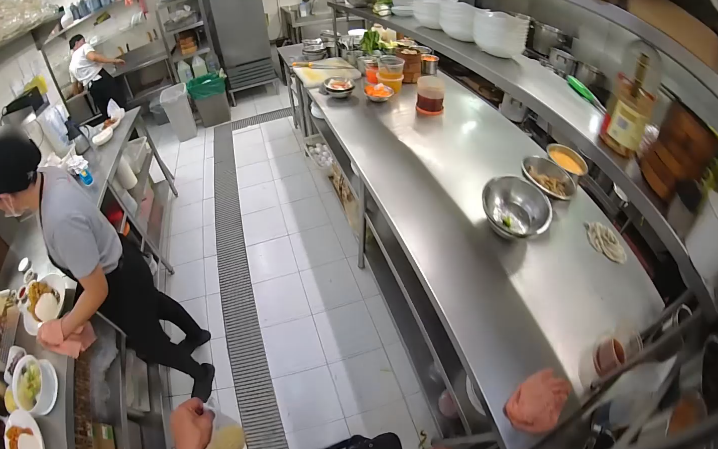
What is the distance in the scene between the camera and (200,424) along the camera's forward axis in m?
0.40

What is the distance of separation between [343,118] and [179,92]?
97.06 inches

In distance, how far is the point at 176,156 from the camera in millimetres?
2804

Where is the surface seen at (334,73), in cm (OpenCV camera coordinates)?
(-13.5, -98.2, 182.5)

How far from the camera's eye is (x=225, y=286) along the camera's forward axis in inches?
70.78

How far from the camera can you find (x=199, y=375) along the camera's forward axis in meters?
1.32

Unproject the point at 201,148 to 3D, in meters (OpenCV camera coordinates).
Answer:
(-1.645, -0.818, 2.882)

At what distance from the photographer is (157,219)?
1930 mm

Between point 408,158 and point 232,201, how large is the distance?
1703 mm

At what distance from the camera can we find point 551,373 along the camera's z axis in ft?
1.96

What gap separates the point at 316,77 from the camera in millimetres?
1668

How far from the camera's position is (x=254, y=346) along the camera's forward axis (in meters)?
1.56

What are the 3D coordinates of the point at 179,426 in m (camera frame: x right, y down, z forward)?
(-0.295, 0.351, 0.376)

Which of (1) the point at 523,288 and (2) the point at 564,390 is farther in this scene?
(1) the point at 523,288

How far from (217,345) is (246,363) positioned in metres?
0.21

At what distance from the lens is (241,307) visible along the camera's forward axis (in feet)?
5.69

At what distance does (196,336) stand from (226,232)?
2.921 feet

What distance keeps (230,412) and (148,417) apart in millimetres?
441

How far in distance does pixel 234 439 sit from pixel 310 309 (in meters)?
1.20
